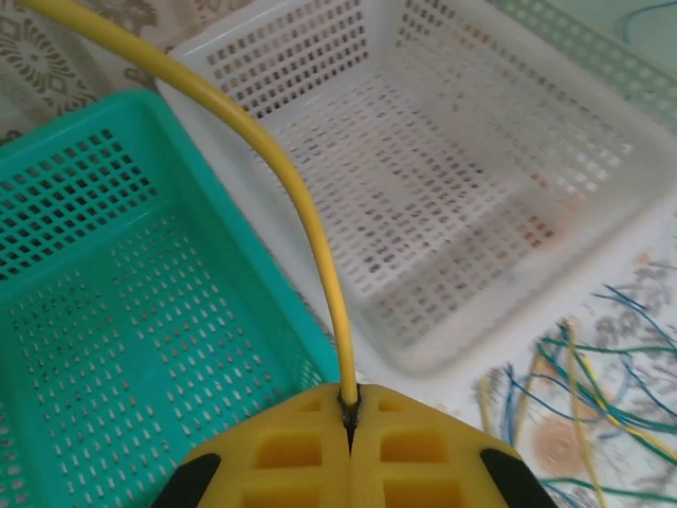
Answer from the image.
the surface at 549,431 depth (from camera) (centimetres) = 30.1
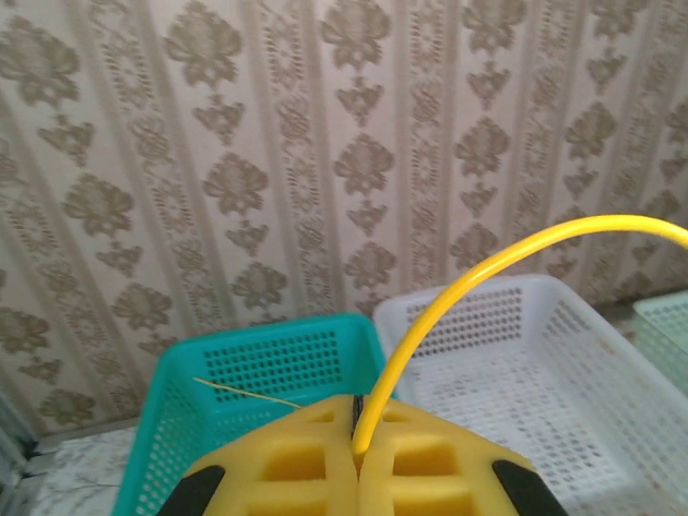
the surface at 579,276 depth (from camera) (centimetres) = 62.8
